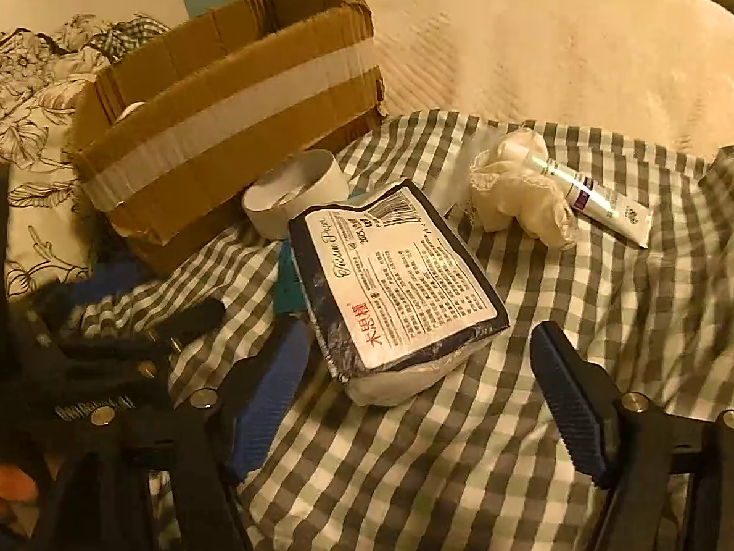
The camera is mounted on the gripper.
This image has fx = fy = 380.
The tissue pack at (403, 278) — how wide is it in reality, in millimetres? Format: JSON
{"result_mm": 84}

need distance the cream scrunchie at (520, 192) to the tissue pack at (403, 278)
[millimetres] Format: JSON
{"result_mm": 88}

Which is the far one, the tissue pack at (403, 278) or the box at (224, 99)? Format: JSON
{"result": "box"}

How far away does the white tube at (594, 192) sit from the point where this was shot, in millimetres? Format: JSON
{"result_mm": 230}

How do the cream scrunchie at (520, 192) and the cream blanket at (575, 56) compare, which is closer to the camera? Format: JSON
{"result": "cream scrunchie"}

